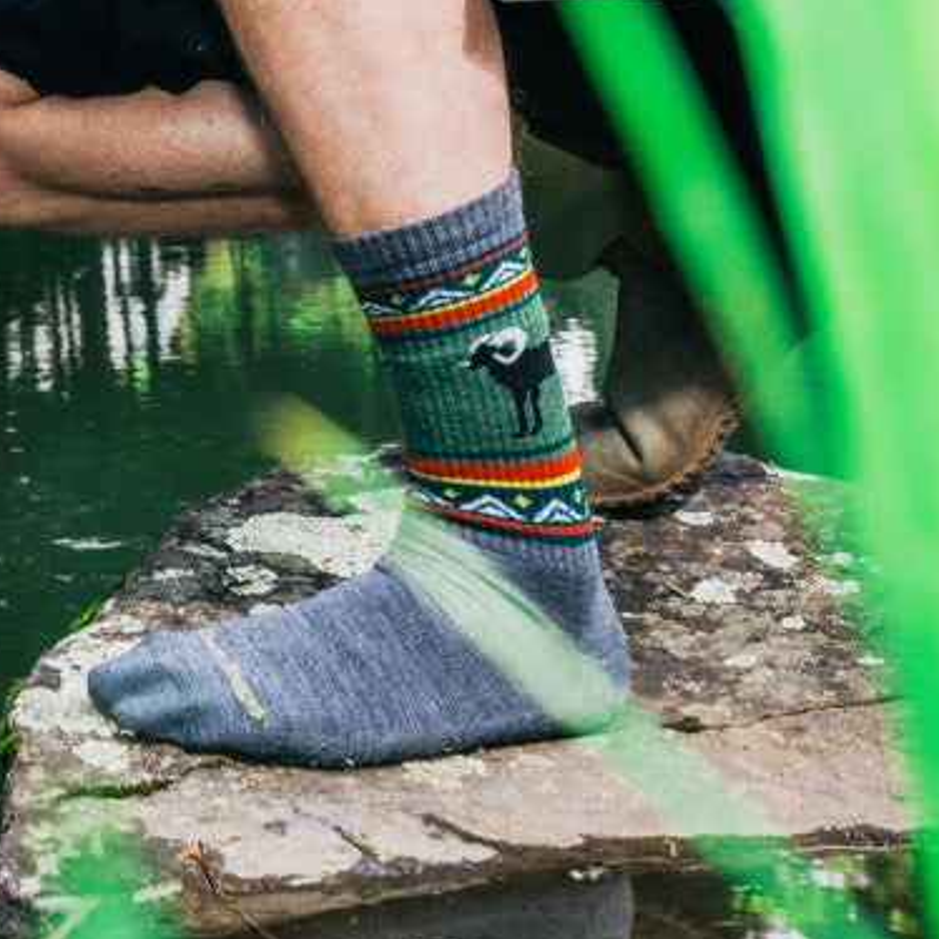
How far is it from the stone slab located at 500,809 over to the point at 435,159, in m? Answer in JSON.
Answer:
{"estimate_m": 0.31}
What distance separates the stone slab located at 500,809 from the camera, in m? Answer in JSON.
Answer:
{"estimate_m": 1.67}
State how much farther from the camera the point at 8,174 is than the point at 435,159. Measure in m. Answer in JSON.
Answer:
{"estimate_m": 0.49}
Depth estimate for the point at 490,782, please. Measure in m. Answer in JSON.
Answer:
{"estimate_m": 1.70}
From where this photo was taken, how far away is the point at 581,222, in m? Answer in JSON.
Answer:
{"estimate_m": 2.15}
